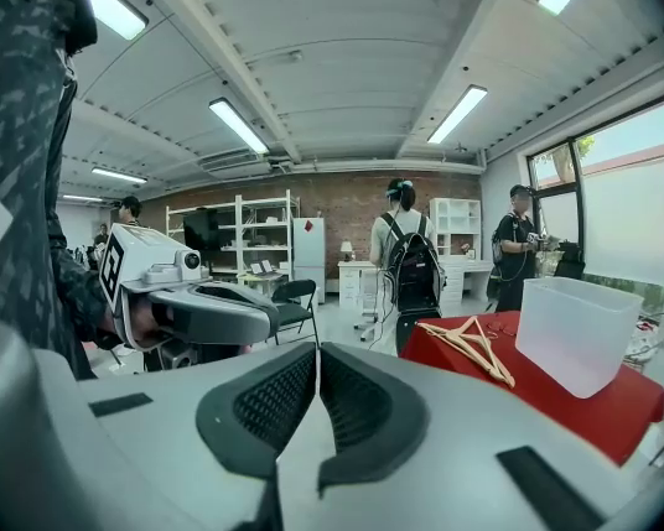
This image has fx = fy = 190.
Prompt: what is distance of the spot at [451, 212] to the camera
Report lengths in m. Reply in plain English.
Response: Approximately 3.47 m.

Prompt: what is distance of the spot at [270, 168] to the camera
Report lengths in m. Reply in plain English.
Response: Approximately 3.64 m.

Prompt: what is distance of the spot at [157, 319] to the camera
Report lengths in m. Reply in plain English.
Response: Approximately 0.12 m.

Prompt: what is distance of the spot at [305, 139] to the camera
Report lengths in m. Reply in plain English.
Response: Approximately 2.95 m.

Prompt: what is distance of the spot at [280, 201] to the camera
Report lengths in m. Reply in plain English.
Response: Approximately 3.37 m.

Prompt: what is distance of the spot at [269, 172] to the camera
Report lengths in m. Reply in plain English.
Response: Approximately 3.82 m.

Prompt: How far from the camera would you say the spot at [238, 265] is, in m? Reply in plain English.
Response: 3.57 m.

